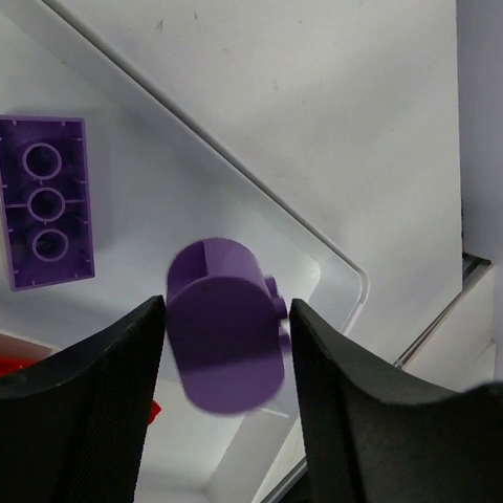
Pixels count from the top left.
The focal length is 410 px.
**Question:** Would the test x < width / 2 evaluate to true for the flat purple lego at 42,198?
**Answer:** yes

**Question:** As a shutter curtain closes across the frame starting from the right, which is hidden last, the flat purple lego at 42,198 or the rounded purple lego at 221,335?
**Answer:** the flat purple lego

